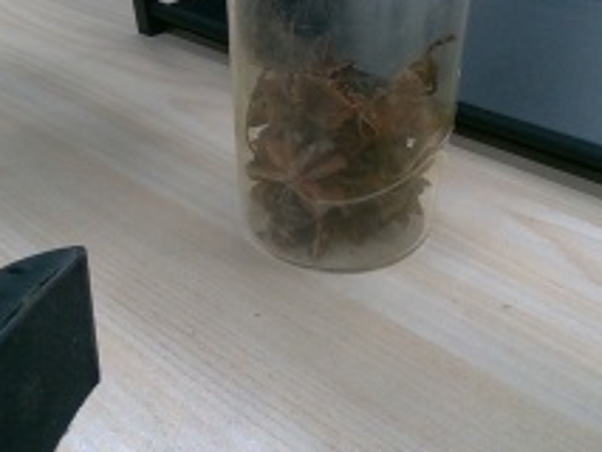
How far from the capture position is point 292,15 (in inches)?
5.96

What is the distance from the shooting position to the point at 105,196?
220 millimetres

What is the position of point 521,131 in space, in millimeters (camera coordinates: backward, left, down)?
(-234, -84, -36)

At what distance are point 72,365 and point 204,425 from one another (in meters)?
0.065

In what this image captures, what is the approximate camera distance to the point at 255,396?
0.153m

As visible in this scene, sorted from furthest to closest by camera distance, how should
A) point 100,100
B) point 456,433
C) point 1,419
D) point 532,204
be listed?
point 100,100 → point 532,204 → point 456,433 → point 1,419

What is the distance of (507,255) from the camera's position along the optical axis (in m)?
0.195

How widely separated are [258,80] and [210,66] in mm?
153

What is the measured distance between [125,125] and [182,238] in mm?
83

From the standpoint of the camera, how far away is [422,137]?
17.1 centimetres

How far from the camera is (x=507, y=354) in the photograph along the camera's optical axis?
16.3cm

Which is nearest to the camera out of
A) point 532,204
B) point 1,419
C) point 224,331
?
point 1,419

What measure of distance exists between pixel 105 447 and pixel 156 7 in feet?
0.832

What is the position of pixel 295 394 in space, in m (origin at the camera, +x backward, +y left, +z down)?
(-0.154, 0.001, 0.042)

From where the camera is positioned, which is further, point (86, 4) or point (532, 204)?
point (86, 4)

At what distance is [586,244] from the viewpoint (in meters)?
0.200

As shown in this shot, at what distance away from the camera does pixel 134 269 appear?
0.190 metres

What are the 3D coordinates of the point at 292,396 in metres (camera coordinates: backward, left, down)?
(-0.153, 0.002, 0.043)

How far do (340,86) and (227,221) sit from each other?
7.0 centimetres

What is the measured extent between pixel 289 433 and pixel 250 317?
39 millimetres

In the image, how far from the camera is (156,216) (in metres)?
0.211

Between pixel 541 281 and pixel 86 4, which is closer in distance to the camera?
pixel 541 281

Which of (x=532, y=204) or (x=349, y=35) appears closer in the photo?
(x=349, y=35)
